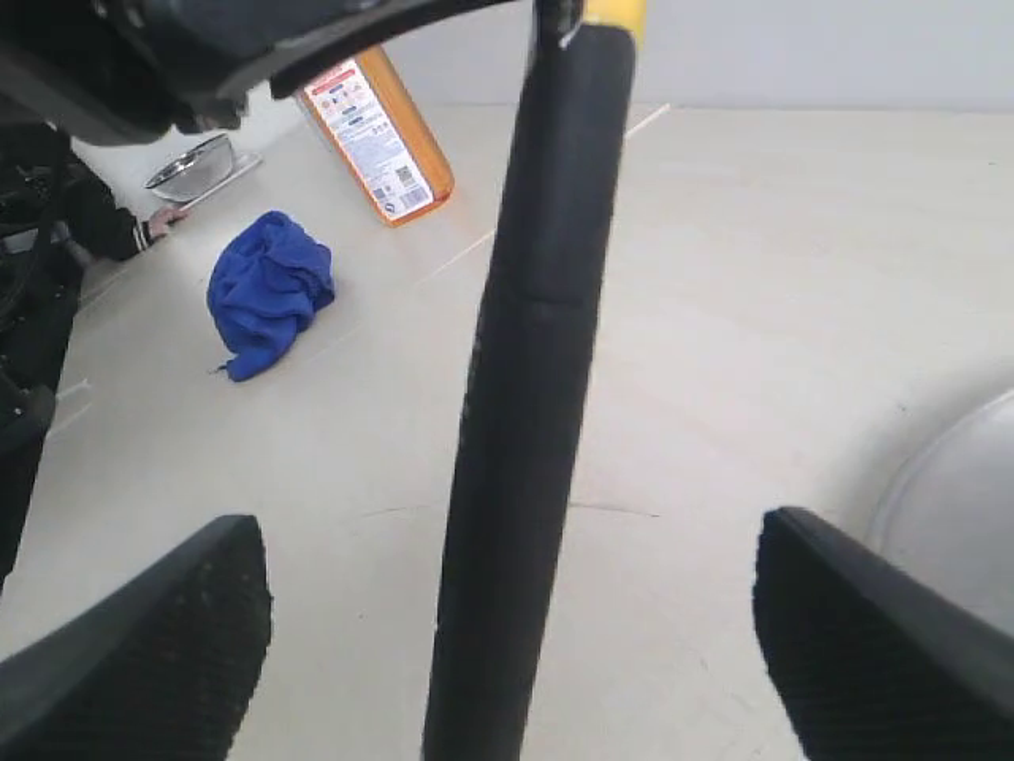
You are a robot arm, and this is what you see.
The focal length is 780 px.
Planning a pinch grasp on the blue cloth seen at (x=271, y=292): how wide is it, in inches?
5.5 in
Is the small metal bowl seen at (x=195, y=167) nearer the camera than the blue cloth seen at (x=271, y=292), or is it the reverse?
the blue cloth
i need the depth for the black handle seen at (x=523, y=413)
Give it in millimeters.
113 mm
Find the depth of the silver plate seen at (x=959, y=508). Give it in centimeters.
27.3 cm
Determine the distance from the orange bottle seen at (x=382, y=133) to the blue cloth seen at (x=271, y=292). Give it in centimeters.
21.2 cm
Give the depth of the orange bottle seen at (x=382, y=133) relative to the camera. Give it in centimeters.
82.7 cm
